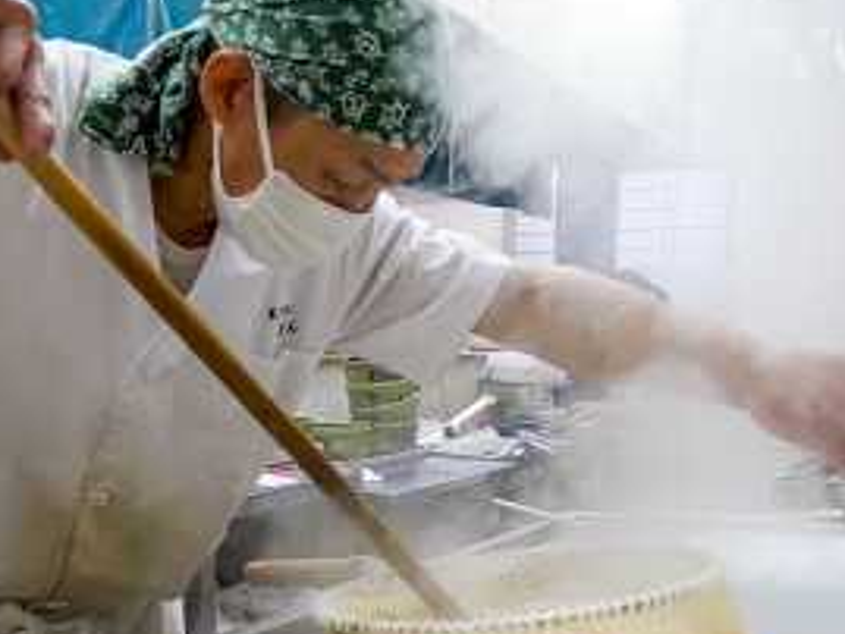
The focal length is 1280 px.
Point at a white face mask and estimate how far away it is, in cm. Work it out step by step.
Location: (281, 211)
Opposite edges: (215, 123), (321, 262)
Apparent size = sqrt((321 - 215)^2 + (262 - 123)^2) = 175 px
Physical size: about 17.0 cm
Distance = focal length * physical size / apparent size = 1280 * 17.0 / 175 = 124.3 cm
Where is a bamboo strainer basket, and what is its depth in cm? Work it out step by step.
Location: (551, 610)
Opposite edges: (318, 613), (736, 607)
Apparent size = sqrt((736 - 318)^2 + (613 - 607)^2) = 418 px
Physical size: about 34.3 cm
Distance = focal length * physical size / apparent size = 1280 * 34.3 / 418 = 105.0 cm
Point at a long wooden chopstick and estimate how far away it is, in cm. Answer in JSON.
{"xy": [133, 265], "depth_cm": 94.0}
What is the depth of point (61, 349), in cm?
122.2
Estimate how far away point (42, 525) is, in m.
1.254
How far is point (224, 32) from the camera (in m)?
1.197
